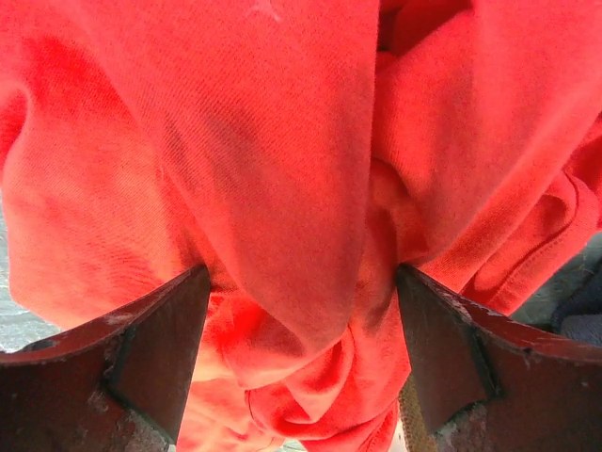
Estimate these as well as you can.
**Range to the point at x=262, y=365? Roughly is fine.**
It's roughly 0.13m from the lens.

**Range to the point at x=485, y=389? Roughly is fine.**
It's roughly 0.08m from the lens.

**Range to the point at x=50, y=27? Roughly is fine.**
It's roughly 0.09m from the lens.

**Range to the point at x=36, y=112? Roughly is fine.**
It's roughly 0.09m from the lens.

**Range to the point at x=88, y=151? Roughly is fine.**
It's roughly 0.10m from the lens.

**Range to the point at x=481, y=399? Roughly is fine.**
It's roughly 0.08m from the lens.

